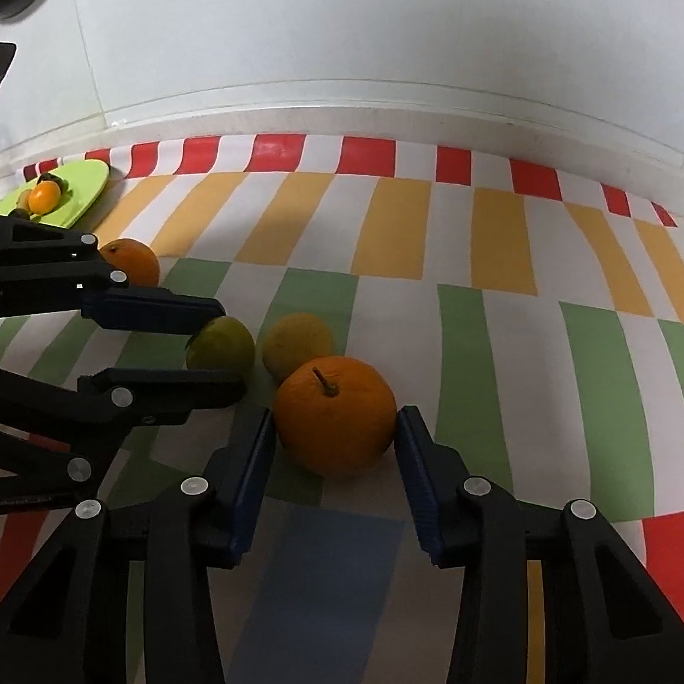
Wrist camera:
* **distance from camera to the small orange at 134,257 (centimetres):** 17
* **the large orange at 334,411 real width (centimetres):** 4
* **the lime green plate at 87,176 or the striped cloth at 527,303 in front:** striped cloth
